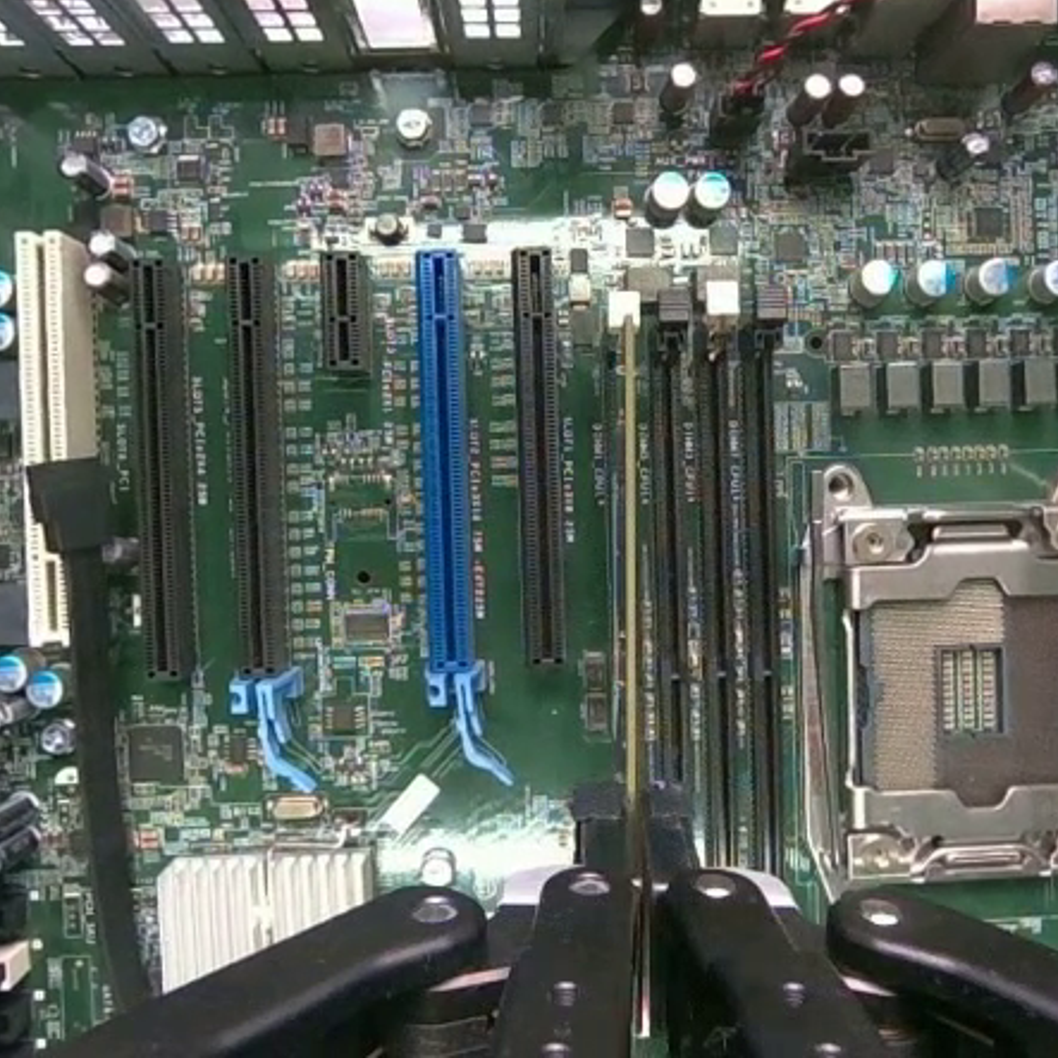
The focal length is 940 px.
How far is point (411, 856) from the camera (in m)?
0.209
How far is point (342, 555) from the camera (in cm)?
20.9
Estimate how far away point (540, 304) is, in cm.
20.5
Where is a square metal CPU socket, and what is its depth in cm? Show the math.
Pixel: (968, 722)
Endpoints: (967, 504), (975, 876)
Apparent span = sqrt((975 - 967)^2 + (876 - 504)^2) = 372 px
Real span ≈ 8.4 cm
Depth = focal length * real span / apparent span = 940 * 8.4 / 372 = 21.2 cm
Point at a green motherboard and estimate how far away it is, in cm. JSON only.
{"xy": [268, 395], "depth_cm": 20.5}
